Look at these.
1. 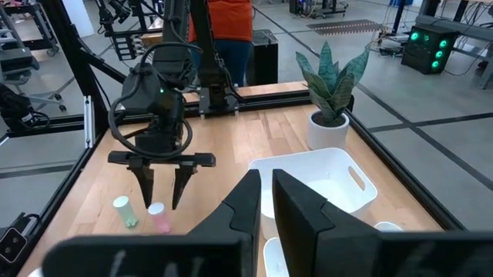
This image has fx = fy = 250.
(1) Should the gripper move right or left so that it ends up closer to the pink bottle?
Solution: left
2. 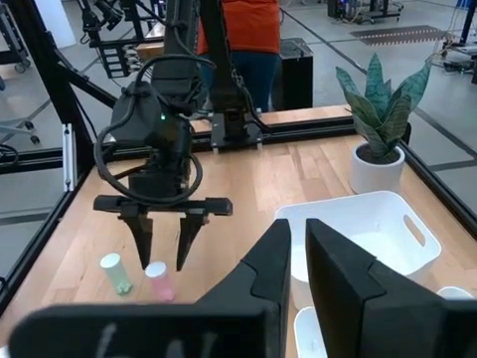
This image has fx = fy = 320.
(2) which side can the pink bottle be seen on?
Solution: left
